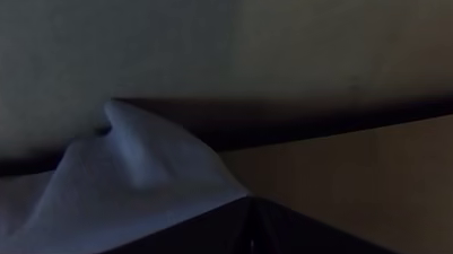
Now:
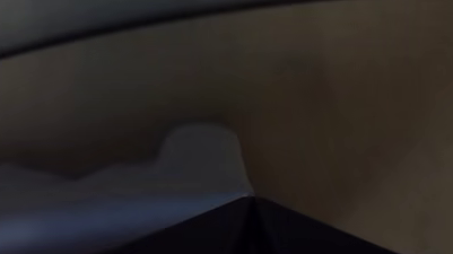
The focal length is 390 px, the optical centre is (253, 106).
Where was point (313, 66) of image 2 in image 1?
[390, 212]
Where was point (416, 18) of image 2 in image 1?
out of view
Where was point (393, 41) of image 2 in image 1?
out of view
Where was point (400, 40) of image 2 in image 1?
out of view
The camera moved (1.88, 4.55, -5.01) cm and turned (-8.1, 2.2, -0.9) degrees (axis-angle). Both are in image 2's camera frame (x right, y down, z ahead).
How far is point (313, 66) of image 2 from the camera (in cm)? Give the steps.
In image 1: (390, 212)
Lens distortion: too large to triangulate
Depth ≈ 21.0 cm
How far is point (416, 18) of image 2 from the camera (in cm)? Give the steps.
In image 1: out of view, so can't triangulate
Depth ≈ 21.5 cm
